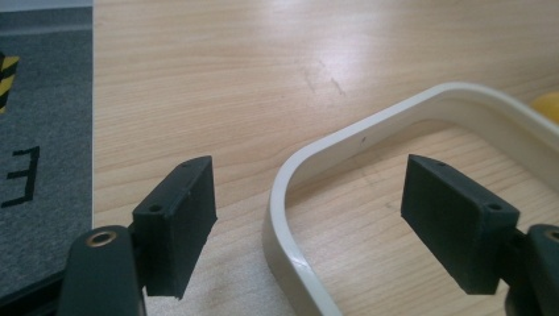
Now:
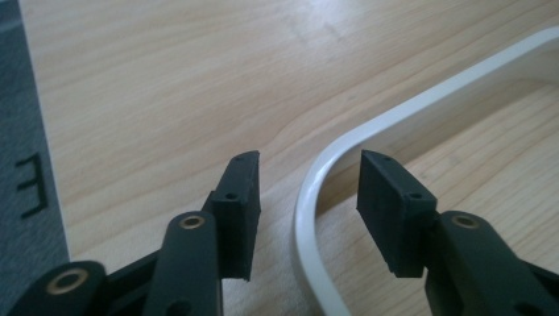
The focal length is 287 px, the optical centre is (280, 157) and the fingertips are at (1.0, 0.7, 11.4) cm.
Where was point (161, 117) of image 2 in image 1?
[188, 122]
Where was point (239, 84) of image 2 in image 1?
[255, 110]
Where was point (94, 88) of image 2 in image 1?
[138, 90]
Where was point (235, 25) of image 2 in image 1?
[260, 66]
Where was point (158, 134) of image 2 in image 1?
[183, 134]
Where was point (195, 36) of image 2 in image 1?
[228, 68]
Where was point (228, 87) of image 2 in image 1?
[246, 110]
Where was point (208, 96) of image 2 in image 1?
[229, 114]
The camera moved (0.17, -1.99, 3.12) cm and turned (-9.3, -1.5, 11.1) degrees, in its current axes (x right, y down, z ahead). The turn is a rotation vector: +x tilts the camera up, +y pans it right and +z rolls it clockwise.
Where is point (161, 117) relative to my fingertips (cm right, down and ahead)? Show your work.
Same point in image 1: (188, 122)
Lens distortion: small
With the camera's turn undone = (188, 122) rotated by (9.3, 1.5, -11.1) degrees = (184, 92)
Shift in y = 92 - 117 = -25 px
Pixels from centre = 92 - 157 = -65 px
Depth = (focal length * move down - pixels from centre * move ahead) / shift = (287 * (-1.99) - (-65) * 3.12) / (-25) = (-571.13 - (-202.8)) / (-25) = -368.33 / (-25) = 14.7 cm
Right of the camera = (x - centre x) * depth / focal length = (161 - 280) * 14.7 / 287 = -6.1 cm
Down from the camera = (y - centre y) * depth / focal length = (117 - 157) * 14.7 / 287 = -2.0 cm
Offset = (right, down, depth) - fingertips = (-6.1, -2.0, 14.7) - (1.0, 0.7, 11.4) = (-7.1, -2.7, 3.3) cm
Between the fingers? no
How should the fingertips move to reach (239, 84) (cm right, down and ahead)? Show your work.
Same point in image 1: (255, 110)
Lens distortion: small
With the camera's turn undone = (255, 110) rotated by (9.3, 1.5, -11.1) degrees = (248, 66)
Shift in y = 66 - 84 = -18 px
Pixels from centre = 66 - 157 = -91 px
Depth = (focal length * move down - pixels from centre * move ahead) / shift = (287 * (-1.99) - (-91) * 3.12) / (-18) = (-571.13 - (-283.92)) / (-18) = -287.21 / (-18) = 16.0 cm
Right of the camera = (x - centre x) * depth / focal length = (239 - 280) * 16.0 / 287 = -2.3 cm
Down from the camera = (y - centre y) * depth / focal length = (84 - 157) * 16.0 / 287 = -4.1 cm
Offset = (right, down, depth) - fingertips = (-2.3, -4.1, 16.0) - (1.0, 0.7, 11.4) = (-3.3, -4.8, 4.6) cm
Between the fingers? no
